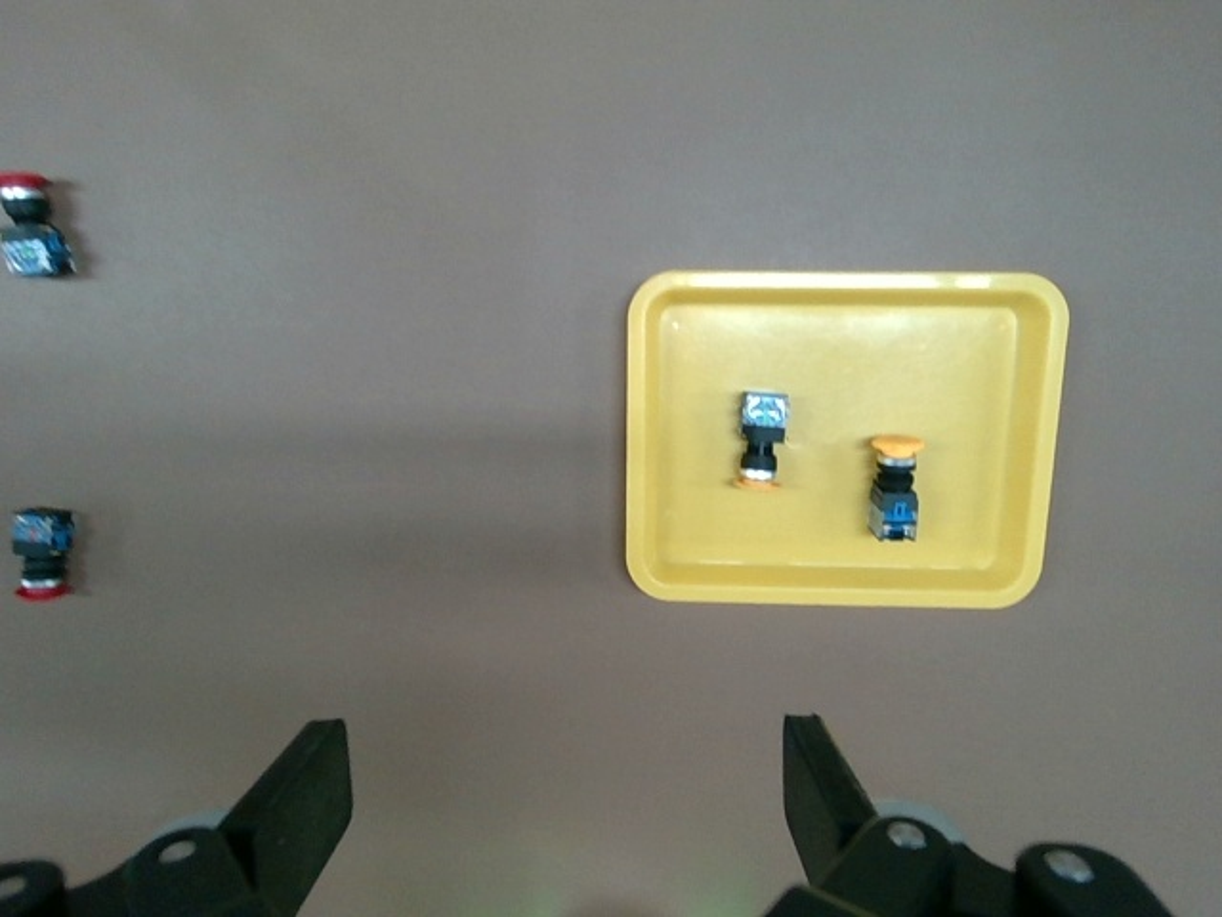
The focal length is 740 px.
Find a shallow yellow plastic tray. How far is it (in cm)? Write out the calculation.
Pixel: (940, 358)
Endpoints: (629, 435), (1055, 441)
Size in the image = sqrt((1055 - 629)^2 + (441 - 435)^2) = 426 px
True size: about 33.3 cm
Depth = focal length * true size / size in the image = 740 * 33.3 / 426 = 57.8 cm
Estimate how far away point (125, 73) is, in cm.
59.1
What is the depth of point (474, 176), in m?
0.588
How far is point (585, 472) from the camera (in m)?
0.625
